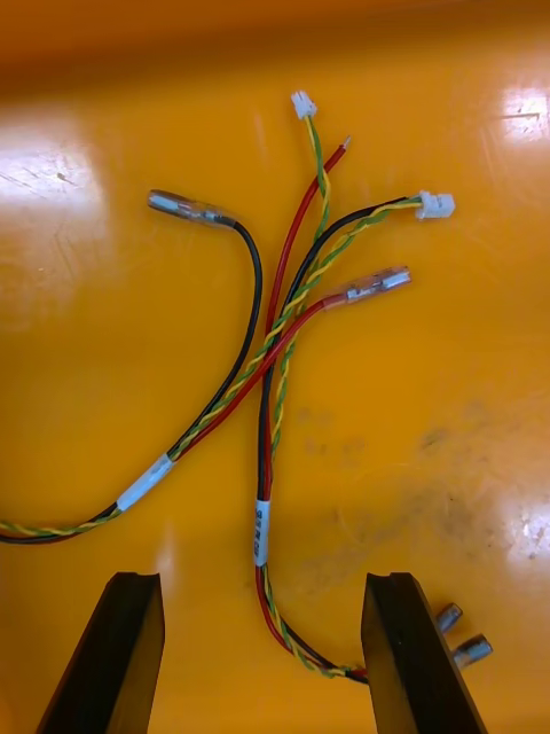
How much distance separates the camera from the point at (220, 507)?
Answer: 5.5 in
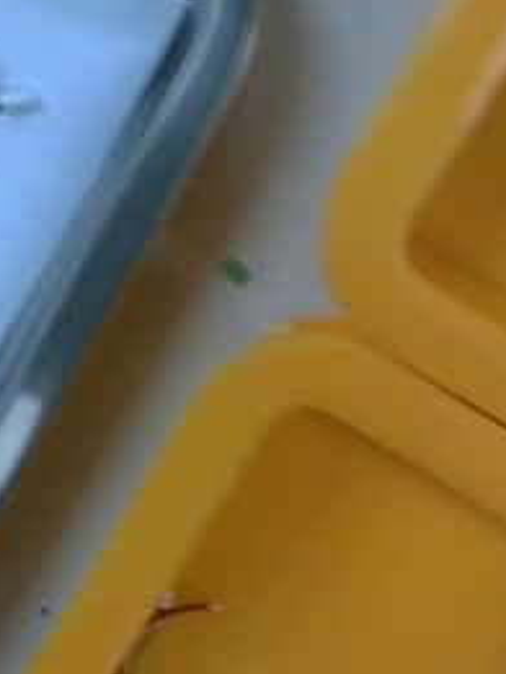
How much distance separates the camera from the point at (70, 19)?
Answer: 9.9 in
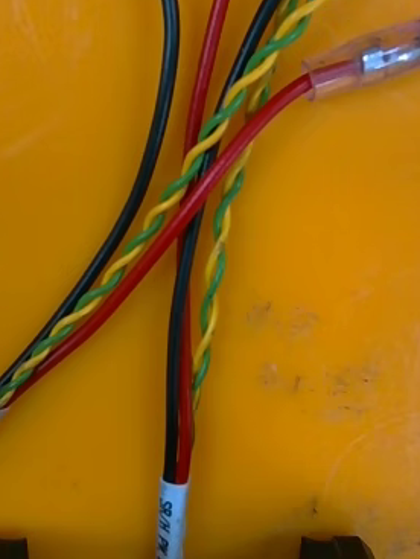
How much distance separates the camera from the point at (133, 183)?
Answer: 3.1 in
